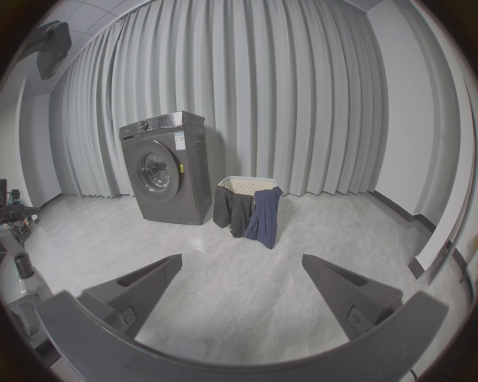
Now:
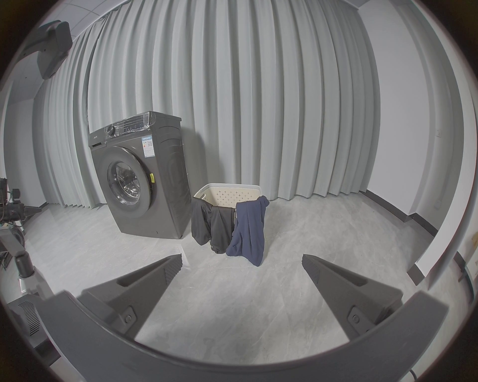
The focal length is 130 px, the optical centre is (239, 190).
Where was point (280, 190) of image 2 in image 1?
[292, 186]
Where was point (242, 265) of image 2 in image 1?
[257, 247]
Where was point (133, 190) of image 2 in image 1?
[160, 180]
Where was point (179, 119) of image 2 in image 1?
[203, 119]
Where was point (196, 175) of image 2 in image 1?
[215, 170]
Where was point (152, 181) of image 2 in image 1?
[181, 171]
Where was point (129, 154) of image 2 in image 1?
[162, 146]
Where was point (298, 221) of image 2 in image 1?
[307, 214]
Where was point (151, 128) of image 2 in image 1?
[184, 126]
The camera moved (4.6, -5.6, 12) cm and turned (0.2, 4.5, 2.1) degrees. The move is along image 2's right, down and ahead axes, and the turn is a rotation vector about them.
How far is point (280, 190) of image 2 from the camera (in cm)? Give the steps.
Match in image 1: (292, 186)
Lens distortion: small
Corrected for the turn = (292, 186) rotated by (-0.2, -4.5, -2.1) degrees = (280, 185)
Shift in y = 185 - 190 = -5 px, too small to triangulate
Depth: about 131.8 cm
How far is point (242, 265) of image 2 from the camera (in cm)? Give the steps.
Match in image 1: (257, 247)
Lens distortion: too large to triangulate
Depth: about 67.2 cm
